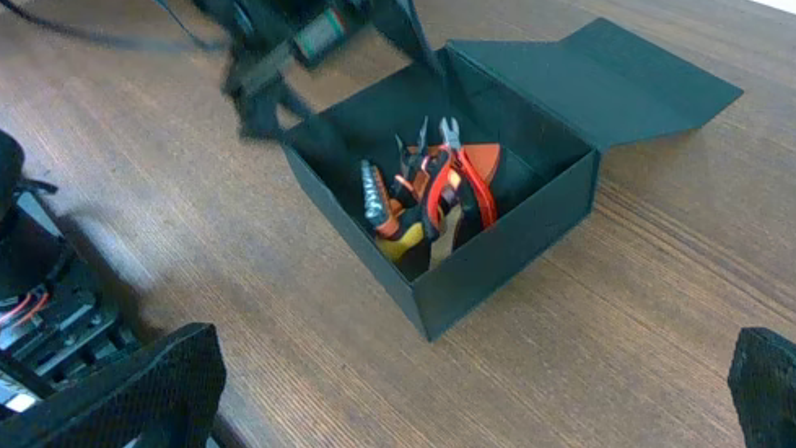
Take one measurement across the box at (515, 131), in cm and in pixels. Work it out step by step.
Real span ≈ 21.1 cm
Opposite edges: (446, 44), (584, 217)
Span in the image = √((584 − 446)² + (217 − 44)²) = 221 px
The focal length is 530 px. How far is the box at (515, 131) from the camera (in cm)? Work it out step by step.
Depth = focal length × real span ÷ span in the image = 530 × 21.1 ÷ 221 = 50.6 cm
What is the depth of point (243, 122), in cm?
34.5
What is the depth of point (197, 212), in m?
0.498
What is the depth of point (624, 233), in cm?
45.4
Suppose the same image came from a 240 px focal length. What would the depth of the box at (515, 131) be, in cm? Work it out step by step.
Depth = focal length × real span ÷ span in the image = 240 × 21.1 ÷ 221 = 22.9 cm
